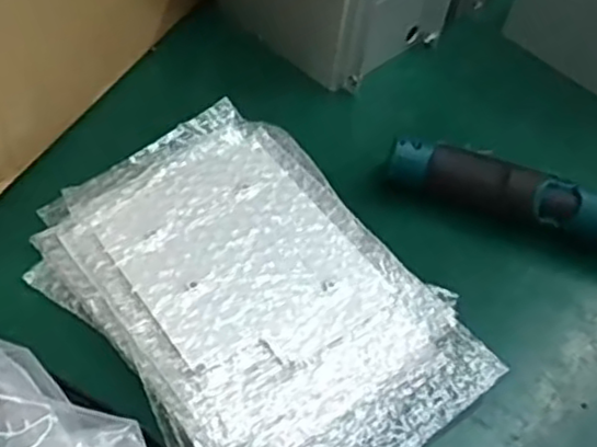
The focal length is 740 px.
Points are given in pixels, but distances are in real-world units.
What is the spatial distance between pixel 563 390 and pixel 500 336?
0.047 m

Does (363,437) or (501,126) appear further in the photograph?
(501,126)

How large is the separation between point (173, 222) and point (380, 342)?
145mm

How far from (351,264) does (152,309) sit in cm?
12.0

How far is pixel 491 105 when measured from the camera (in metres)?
0.602

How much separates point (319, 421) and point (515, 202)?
206mm

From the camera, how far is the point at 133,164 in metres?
0.494

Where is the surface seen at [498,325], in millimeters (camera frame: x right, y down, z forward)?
(123, 63, 454)

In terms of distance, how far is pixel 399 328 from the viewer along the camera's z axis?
1.390 ft

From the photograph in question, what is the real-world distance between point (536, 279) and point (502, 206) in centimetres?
5.3

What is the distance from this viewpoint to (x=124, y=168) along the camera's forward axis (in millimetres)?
491

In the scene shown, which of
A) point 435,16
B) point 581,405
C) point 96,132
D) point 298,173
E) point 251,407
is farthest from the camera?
point 435,16

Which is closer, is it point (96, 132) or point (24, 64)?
point (24, 64)

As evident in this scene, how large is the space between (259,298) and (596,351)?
209mm

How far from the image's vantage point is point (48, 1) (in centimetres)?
43.8

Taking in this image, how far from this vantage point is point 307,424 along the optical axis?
387mm

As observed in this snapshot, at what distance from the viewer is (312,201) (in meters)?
0.476

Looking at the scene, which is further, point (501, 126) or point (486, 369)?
point (501, 126)

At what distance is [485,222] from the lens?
1.617 ft

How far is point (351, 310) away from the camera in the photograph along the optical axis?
1.401 feet

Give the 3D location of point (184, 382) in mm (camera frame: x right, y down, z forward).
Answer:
(-60, 84, 392)

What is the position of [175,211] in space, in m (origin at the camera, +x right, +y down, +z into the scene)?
(-0.076, -0.007, 0.458)

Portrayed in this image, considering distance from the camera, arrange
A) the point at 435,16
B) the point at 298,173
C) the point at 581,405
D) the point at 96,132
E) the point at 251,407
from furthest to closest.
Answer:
the point at 435,16 > the point at 96,132 > the point at 298,173 > the point at 581,405 > the point at 251,407
